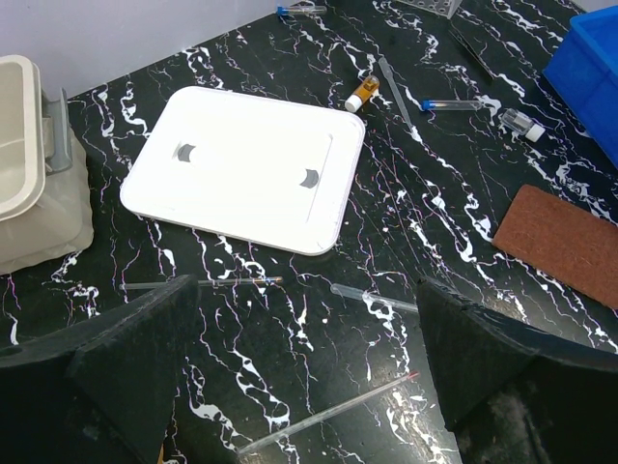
Q1. distance the surface at column 100, row 101 and the surface at column 134, row 99
[A] 0.055 meters
[B] 0.085 meters
A1. A

Q2. What's the z-distance of the surface at column 171, row 195 from the camera?
[A] 0.498 meters
[B] 0.784 meters
A2. A

Q3. Depth to the surface at column 529, row 125, please.
[A] 0.508 meters
[B] 0.108 meters
[C] 0.234 meters
[D] 0.050 meters
A3. A

Q4. The surface at column 134, row 99: more than 0.3 meters from the lens or not?
[A] No
[B] Yes
A4. B

Q5. Give the depth of the surface at column 100, row 101 relative to the camera.
[A] 1.403 meters
[B] 0.381 meters
[C] 0.588 meters
[D] 0.909 meters
A5. C

Q6. How far apart are the surface at column 529, row 125 and the surface at column 74, row 229 in real space, point to point?
[A] 3.625 meters
[B] 1.986 meters
[C] 1.088 meters
[D] 0.596 meters
A6. D

